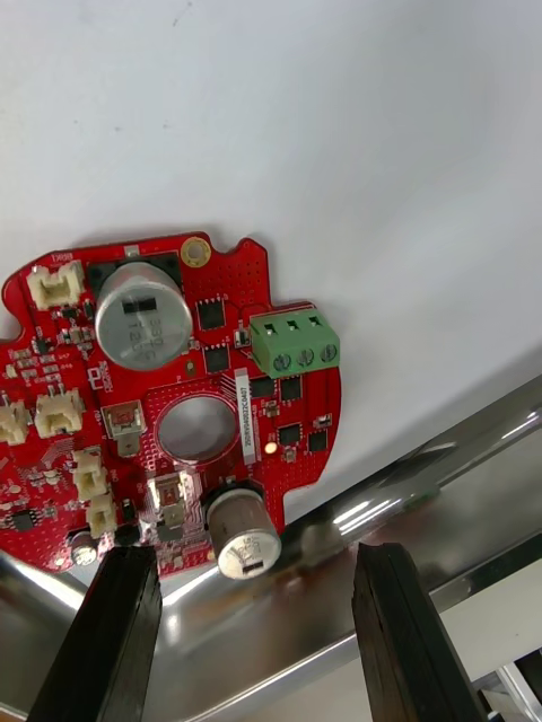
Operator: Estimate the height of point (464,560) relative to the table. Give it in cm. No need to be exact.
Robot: 3
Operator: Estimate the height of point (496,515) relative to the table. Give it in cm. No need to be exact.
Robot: 2
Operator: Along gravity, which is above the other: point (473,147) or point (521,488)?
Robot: point (521,488)
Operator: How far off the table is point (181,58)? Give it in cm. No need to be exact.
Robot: 0
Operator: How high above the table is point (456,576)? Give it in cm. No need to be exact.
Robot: 3
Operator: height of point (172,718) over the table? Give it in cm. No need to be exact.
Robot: 3
